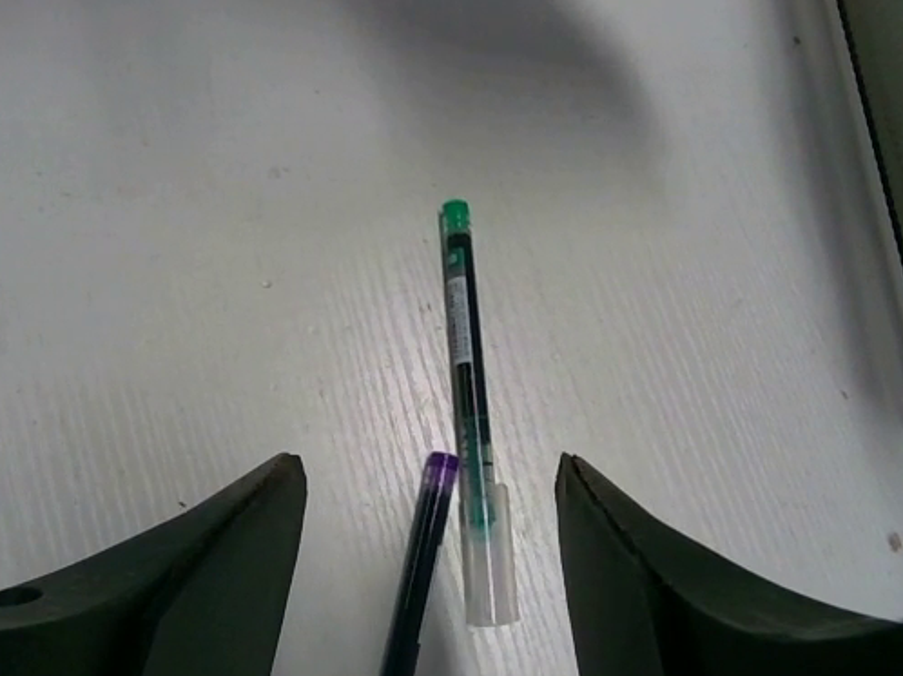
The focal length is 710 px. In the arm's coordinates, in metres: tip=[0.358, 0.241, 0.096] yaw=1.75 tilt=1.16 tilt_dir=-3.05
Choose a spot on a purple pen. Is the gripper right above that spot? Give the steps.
Purple pen: at (436, 488)
Going straight down, the gripper lands at: (392, 512)
Offset right in the picture ≈ 0.013 m
Offset up in the picture ≈ 0.008 m
Picture right, in the arm's axes = (cos(yaw), sin(yaw)) = (cos(1.75), sin(1.75)) = (-0.178, 0.984)
Picture up, in the arm's axes = (-sin(yaw), cos(yaw)) = (-0.984, -0.178)
Move = offset right × picture right + offset up × picture up = 0.013 × (-0.178, 0.984) + 0.008 × (-0.984, -0.178) = (-0.010, 0.011) m
Target = tip + move = (0.358, 0.241) + (-0.010, 0.011) = (0.348, 0.252) m
Distance to move = √((-0.010)² + 0.011²) = 0.015 m
Lined up (within 0.02 m)? 0.015 < 0.02, so yes
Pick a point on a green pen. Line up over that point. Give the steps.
Green pen: at (488, 551)
Going straight down, the gripper lands at: (392, 512)
Offset right in the picture ≈ 0.030 m
Offset up in the picture ≈ -0.012 m
Picture right, in the arm's axes = (cos(yaw), sin(yaw)) = (cos(1.75), sin(1.75)) = (-0.178, 0.984)
Picture up, in the arm's axes = (-sin(yaw), cos(yaw)) = (-0.984, -0.178)
Move = offset right × picture right + offset up × picture up = 0.030 × (-0.178, 0.984) + (-0.012) × (-0.984, -0.178) = (0.006, 0.032) m
Target = tip + move = (0.358, 0.241) + (0.006, 0.032) = (0.364, 0.273) m
Distance to move = √(0.006² + 0.032²) = 0.033 m
Lined up before moving (within 0.02 m)? 0.033 ≥ 0.02, so no
